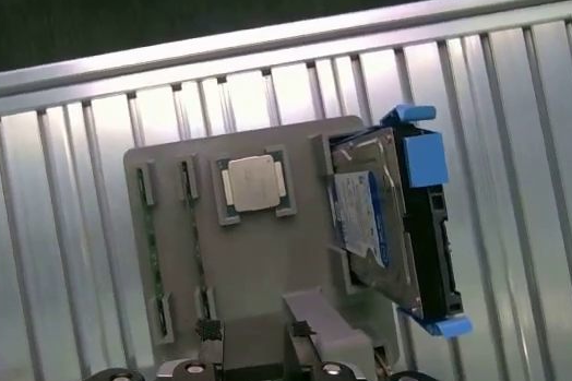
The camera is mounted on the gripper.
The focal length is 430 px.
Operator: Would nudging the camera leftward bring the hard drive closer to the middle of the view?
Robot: No
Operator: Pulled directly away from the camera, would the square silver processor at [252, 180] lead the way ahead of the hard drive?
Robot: Yes
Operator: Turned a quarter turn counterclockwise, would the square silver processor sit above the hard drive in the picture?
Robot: No
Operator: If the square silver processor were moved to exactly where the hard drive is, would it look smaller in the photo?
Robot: No
